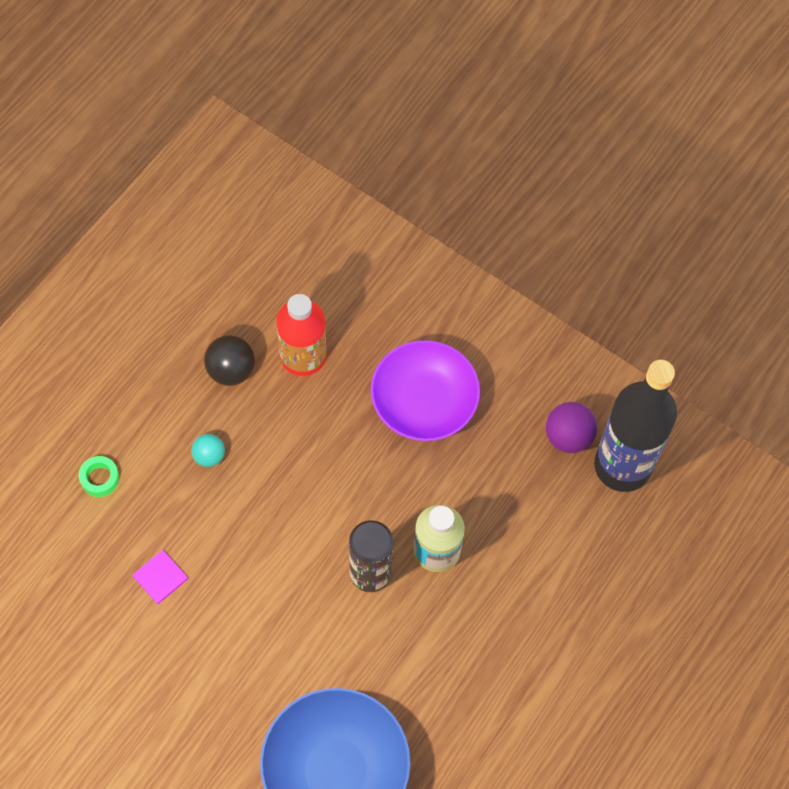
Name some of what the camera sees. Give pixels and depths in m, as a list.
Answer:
- bottle (439, 538): 2.033 m

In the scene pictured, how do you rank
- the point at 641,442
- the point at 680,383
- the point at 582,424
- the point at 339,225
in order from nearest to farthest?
the point at 641,442, the point at 582,424, the point at 339,225, the point at 680,383

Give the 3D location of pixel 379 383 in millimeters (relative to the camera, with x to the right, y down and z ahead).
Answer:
(-19, -15, 2200)

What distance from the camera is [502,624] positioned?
6.885 ft

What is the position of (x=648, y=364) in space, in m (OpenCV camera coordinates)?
(0.459, -0.055, 3.023)

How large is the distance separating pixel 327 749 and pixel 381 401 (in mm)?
458

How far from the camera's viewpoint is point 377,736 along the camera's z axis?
202.3 centimetres

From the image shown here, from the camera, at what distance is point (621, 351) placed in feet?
9.95

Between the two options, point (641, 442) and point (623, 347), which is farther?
point (623, 347)

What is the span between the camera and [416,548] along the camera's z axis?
82.52 inches

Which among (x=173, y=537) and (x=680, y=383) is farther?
(x=680, y=383)

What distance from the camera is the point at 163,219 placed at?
2.31 m

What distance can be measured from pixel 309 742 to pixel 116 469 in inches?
16.91

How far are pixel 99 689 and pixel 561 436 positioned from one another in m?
0.66

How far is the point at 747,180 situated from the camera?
317.7cm

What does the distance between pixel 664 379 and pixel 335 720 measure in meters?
0.58

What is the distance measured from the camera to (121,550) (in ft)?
6.98

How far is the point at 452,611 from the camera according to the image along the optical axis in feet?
6.90
